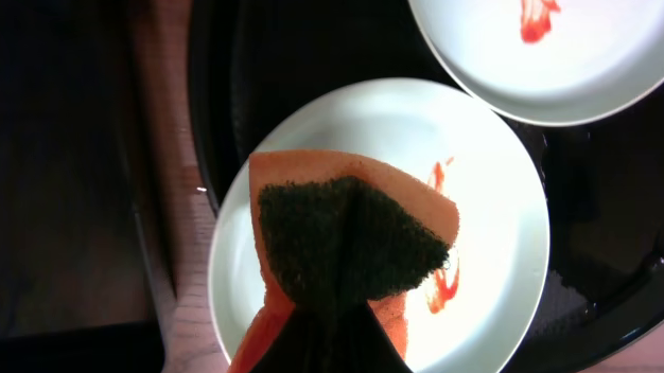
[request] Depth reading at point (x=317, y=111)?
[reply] 16.7 centimeters
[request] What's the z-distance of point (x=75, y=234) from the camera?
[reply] 17.6 centimeters
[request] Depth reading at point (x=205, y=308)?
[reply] 19.9 centimeters
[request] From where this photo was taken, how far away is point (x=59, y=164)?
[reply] 16.8 centimeters
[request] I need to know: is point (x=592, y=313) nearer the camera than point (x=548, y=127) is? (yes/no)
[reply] no
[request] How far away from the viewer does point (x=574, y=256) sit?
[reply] 23.1 centimeters
